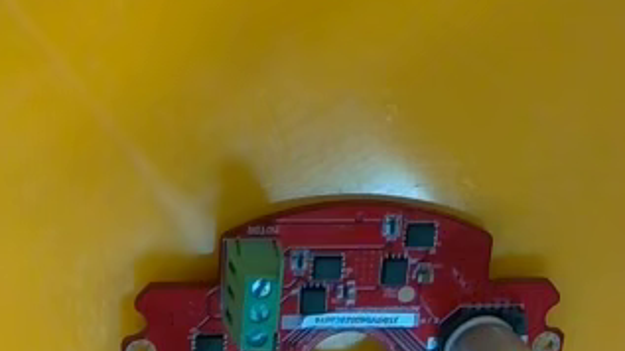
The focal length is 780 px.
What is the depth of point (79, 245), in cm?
15.0
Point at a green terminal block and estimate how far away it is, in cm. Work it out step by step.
Location: (249, 275)
Edges: (223, 296), (280, 296)
Apparent span = 280 − 223 = 57 px
Physical span ≈ 1.1 cm
Distance = focal length × physical span ÷ apparent span = 780 × 1.1 ÷ 57 = 15.1 cm
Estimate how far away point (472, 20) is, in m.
0.14
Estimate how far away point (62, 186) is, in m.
0.14
